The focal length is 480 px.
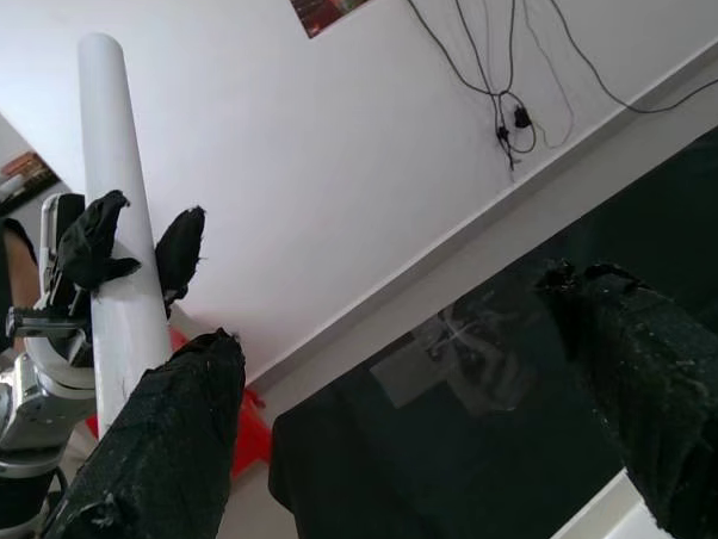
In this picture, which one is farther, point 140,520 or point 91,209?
point 91,209

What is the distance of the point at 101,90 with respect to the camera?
303mm

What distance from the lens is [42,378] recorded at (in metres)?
0.27

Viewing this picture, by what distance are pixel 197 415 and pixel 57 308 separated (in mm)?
220

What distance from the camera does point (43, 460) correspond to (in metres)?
0.31

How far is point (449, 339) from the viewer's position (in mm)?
432

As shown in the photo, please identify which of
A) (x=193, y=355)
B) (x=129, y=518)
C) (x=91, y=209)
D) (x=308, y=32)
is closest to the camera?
(x=129, y=518)

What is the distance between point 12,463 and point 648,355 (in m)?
0.36

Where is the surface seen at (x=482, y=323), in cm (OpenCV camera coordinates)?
(11.0, 4.9, 43.4)

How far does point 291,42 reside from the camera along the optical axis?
119.5 centimetres

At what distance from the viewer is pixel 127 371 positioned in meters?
0.22

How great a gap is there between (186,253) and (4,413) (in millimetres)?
149

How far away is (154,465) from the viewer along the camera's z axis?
6.5 cm

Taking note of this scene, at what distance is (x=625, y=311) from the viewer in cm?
7.7

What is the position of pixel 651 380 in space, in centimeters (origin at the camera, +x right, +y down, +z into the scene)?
(4.2, 1.6, 7.0)

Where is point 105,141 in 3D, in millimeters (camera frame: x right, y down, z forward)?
(-149, -75, 281)

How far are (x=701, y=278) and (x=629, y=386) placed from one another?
39.2 centimetres

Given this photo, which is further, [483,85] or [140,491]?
[483,85]

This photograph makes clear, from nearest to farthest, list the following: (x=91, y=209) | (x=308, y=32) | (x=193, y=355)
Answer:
(x=193, y=355) → (x=91, y=209) → (x=308, y=32)

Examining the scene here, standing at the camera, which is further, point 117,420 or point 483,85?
point 483,85

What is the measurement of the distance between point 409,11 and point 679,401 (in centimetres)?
139.1

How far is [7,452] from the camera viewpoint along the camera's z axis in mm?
296

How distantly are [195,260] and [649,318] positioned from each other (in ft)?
0.81
